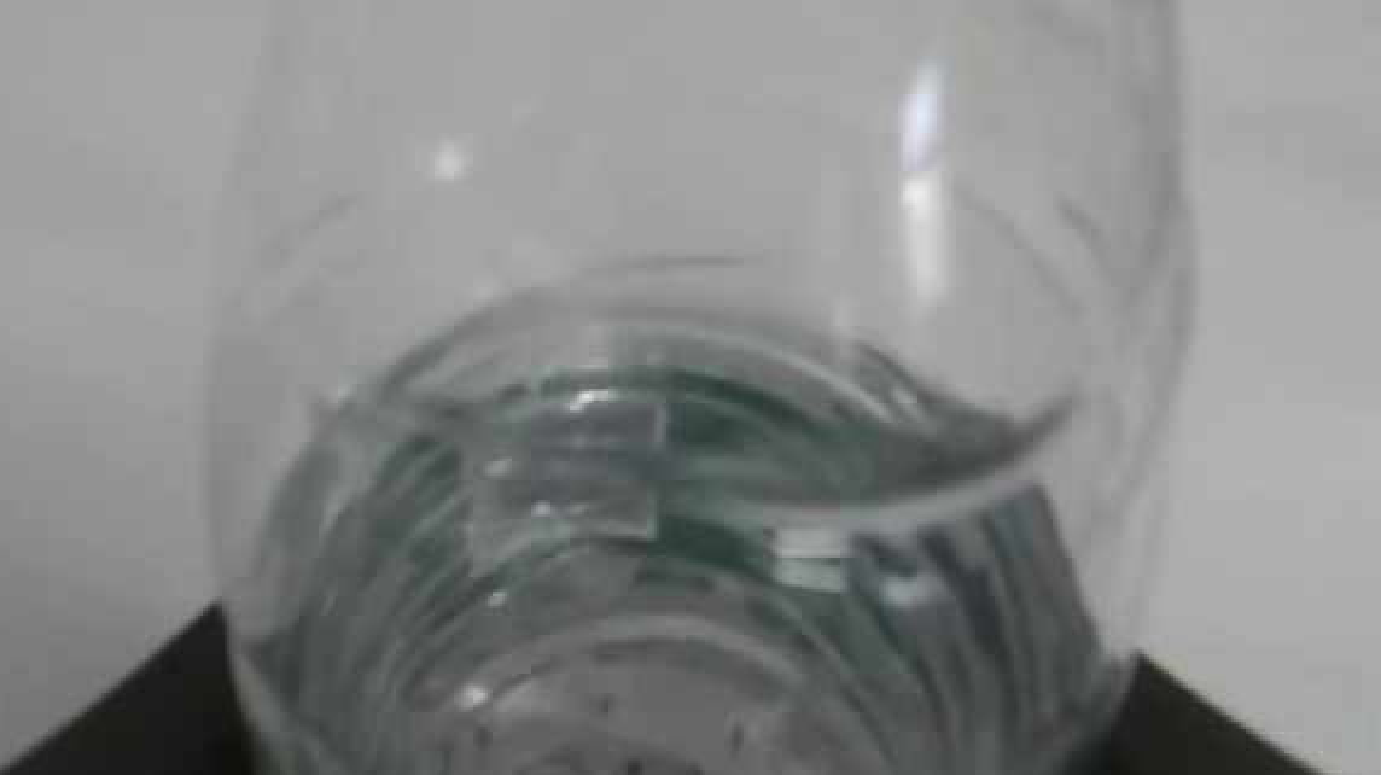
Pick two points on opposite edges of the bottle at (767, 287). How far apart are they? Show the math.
Real size ≈ 21.4 cm
Opposite edges: (223, 287), (1186, 287)
Size in pixels = 1186 - 223 = 963 px
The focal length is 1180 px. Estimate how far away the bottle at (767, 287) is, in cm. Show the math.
Distance = focal length · real size / size in pixels = 1180 · 21.4 / 963 = 26.2 cm
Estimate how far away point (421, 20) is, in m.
0.343
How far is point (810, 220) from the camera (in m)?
0.282
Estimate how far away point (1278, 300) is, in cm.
27.7
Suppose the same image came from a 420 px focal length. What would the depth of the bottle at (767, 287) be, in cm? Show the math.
Distance = focal length · real size / size in pixels = 420 · 21.4 / 963 = 9.3 cm
